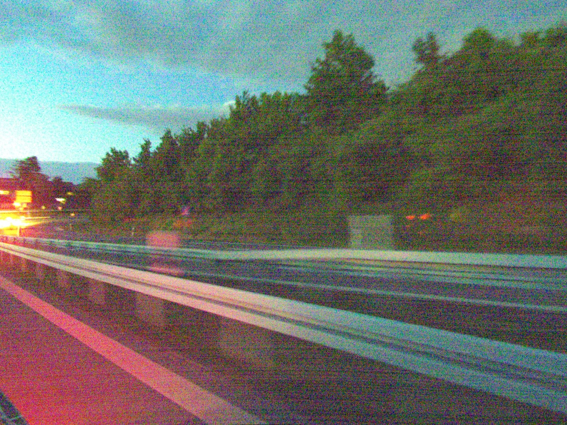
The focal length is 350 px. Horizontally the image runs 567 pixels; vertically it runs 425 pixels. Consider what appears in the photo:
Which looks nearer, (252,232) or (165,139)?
(252,232)

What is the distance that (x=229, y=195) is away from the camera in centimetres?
3248

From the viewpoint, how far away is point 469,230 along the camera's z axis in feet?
61.1

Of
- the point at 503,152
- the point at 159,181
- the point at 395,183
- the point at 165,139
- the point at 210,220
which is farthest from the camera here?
the point at 165,139

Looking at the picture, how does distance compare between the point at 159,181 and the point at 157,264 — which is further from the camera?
the point at 159,181

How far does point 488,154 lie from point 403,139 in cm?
885

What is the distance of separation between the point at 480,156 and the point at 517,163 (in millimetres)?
2525

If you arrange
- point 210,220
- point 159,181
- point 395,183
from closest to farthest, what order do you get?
point 395,183
point 210,220
point 159,181

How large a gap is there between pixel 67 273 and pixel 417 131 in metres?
22.6

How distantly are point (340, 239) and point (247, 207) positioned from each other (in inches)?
481

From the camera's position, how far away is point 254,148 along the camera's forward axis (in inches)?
1575

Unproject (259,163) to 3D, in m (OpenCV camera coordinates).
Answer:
(-2.21, -4.36, 32.24)

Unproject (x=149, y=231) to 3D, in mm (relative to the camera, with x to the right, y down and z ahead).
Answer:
(-15204, 2081, 39469)

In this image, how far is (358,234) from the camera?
1939 centimetres

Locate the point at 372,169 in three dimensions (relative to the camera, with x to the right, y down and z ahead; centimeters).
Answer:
(594, -281, 2402)

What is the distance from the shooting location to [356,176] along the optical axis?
24691mm

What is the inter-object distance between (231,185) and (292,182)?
8.12 meters

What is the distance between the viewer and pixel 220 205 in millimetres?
33157

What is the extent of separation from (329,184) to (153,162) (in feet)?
104

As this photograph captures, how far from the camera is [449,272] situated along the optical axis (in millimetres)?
5501

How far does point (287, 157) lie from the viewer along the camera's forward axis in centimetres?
2997

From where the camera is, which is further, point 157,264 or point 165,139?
point 165,139

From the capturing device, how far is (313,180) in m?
29.6
